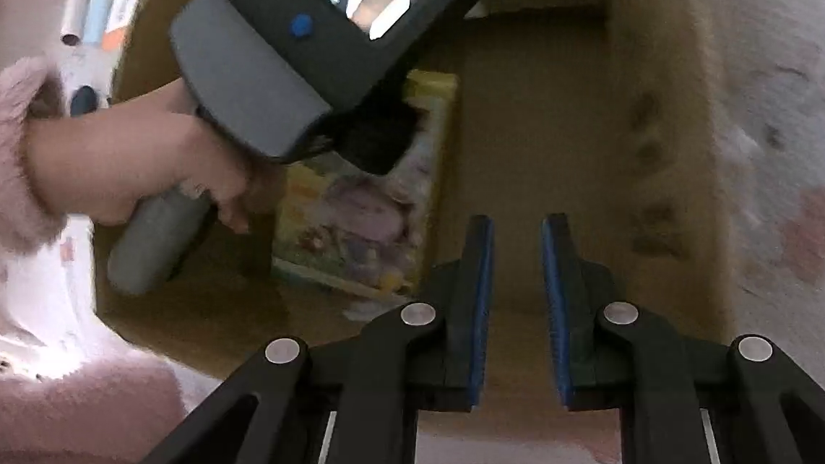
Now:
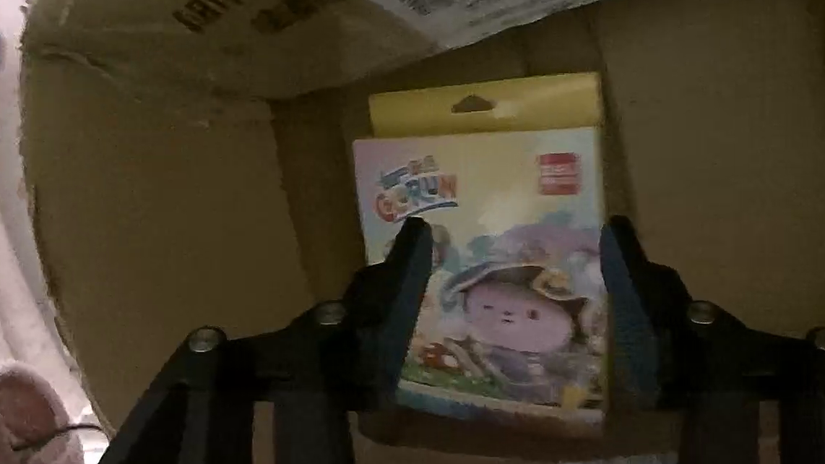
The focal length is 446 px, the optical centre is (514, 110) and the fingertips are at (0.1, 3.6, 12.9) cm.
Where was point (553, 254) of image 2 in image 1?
[402, 170]
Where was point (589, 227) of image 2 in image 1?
[428, 156]
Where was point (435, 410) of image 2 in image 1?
[293, 284]
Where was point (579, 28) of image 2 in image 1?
[451, 49]
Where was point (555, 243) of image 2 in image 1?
[405, 164]
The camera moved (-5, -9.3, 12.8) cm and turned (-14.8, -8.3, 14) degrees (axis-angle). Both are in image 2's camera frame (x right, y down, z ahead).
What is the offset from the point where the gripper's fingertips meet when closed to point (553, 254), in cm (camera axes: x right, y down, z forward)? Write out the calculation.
In image 1: (402, 170)
Lens distortion: small
Corrected for the turn = (402, 170) rotated by (14.8, 8.3, -14) degrees = (472, 72)
Shift in y = 72 - 254 = -182 px
Pixels from centre = 72 - 110 = -38 px
Depth = (focal length · move down - pixels from centre · move ahead) / shift = (446 · (-9.3) - (-38) · 12.8) / (-182) = (-4147.8 - (-486.4)) / (-182) = -3661.4 / (-182) = 20.1 cm
Right of the camera ≈ 1.8 cm
Down from the camera ≈ 6.8 cm
From the fingertips = (right, down, depth) - fingertips = (1.8, 6.8, 20.1) - (0.1, 3.6, 12.9) = (1.7, 3.2, 7.2) cm
If I closed now, would that point be between the fingertips? no
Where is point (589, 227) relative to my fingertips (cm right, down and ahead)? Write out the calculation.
In image 1: (428, 156)
Lens distortion: small
Corrected for the turn = (428, 156) rotated by (14.8, 8.3, -14) degrees = (493, 53)
Shift in y = 53 - 227 = -174 px
Pixels from centre = 53 - 110 = -57 px
Depth = (focal length · move down - pixels from centre · move ahead) / shift = (446 · (-9.3) - (-57) · 12.8) / (-174) = (-4147.8 - (-729.6)) / (-174) = -3418.2 / (-174) = 19.6 cm
Right of the camera ≈ 3.4 cm
Down from the camera ≈ 5.3 cm
From the fingertips = (right, down, depth) - fingertips = (3.4, 5.3, 19.6) - (0.1, 3.6, 12.9) = (3.3, 1.7, 6.7) cm
If I closed now, would that point be between the fingertips? no
